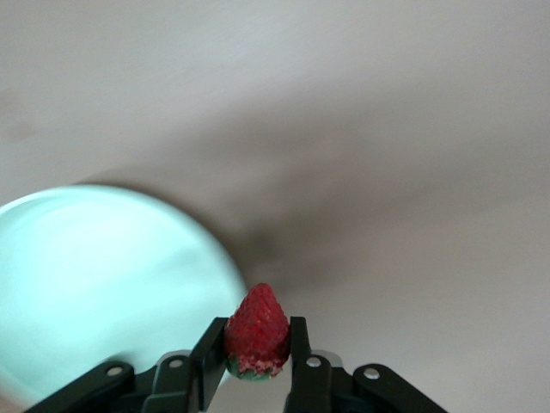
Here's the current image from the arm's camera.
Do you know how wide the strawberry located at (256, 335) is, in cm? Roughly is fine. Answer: 3 cm
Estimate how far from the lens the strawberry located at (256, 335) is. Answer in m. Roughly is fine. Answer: 0.14 m
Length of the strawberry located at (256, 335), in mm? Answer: 40 mm
